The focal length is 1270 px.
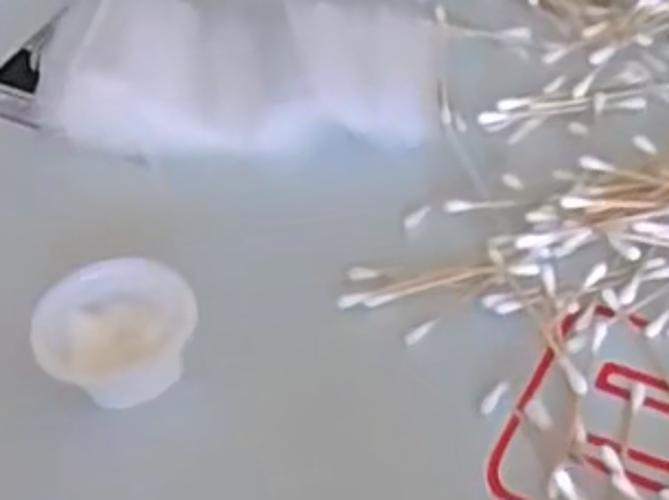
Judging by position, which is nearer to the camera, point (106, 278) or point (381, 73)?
point (106, 278)

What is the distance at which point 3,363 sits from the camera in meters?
0.490

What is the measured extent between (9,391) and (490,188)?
19.7 centimetres

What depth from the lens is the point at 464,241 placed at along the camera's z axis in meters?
0.478

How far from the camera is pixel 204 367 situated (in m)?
0.466

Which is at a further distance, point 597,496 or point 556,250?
point 556,250

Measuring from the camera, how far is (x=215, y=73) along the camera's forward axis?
532mm

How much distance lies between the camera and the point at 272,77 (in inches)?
20.91

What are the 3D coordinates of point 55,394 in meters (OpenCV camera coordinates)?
(-0.102, 0.053, 0.477)

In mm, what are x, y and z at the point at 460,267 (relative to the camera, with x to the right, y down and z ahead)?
(47, 6, 469)

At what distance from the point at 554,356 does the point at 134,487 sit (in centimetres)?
15.4

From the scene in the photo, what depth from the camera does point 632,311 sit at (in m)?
0.453

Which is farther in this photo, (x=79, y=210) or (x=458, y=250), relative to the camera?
(x=79, y=210)

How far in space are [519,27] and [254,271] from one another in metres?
0.175

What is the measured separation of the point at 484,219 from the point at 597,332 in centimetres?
6.5

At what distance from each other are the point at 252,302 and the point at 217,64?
0.114 m

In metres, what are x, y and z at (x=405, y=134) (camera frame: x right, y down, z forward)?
(0.029, -0.047, 0.517)

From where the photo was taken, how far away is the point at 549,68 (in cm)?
53.9

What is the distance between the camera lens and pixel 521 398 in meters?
0.434

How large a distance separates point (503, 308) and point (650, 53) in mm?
155

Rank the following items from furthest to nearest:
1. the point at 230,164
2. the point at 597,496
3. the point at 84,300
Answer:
1. the point at 230,164
2. the point at 84,300
3. the point at 597,496

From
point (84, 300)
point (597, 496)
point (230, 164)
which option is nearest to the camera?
point (597, 496)

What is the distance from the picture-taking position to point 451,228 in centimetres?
48.5
